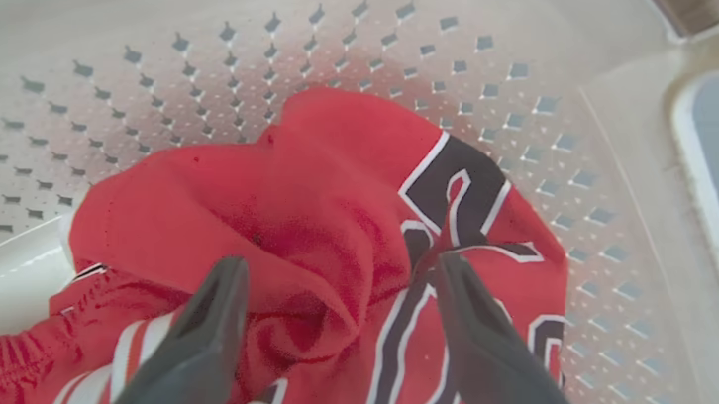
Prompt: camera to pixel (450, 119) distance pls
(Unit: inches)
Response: 8 in.

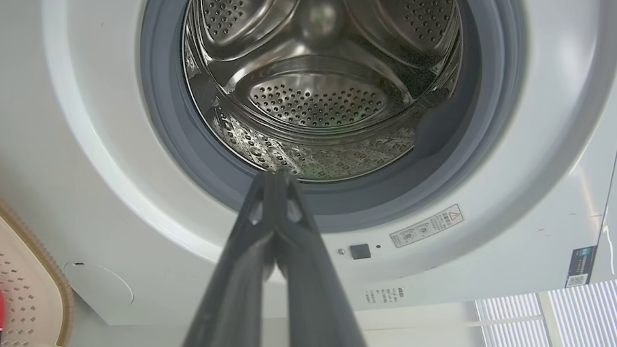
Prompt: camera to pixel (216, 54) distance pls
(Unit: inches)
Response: 27 in.

